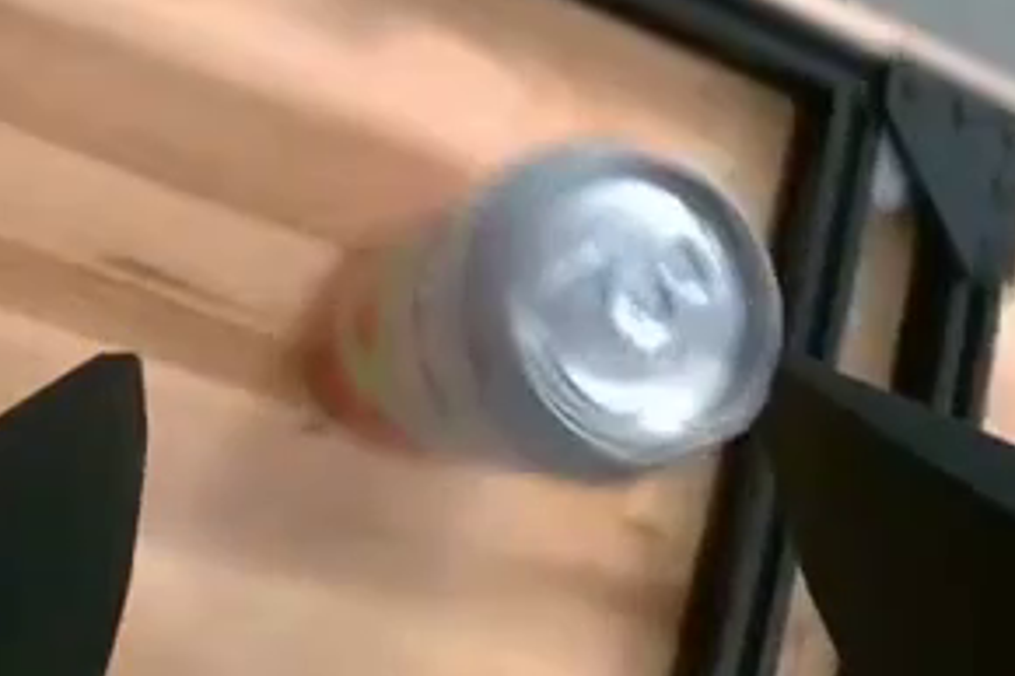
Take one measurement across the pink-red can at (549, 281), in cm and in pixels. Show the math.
Real size ~ 5.9 cm
Opposite edges: (549, 148), (549, 474)
Apparent size = 474 - 148 = 326 px
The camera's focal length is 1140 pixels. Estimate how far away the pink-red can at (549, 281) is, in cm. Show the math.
Depth = focal length * real size / apparent size = 1140 * 5.9 / 326 = 20.6 cm
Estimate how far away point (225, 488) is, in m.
0.29
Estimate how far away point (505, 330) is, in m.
0.20
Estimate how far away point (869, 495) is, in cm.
8.8
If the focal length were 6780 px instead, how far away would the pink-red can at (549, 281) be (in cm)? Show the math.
Depth = focal length * real size / apparent size = 6780 * 5.9 / 326 = 122.7 cm
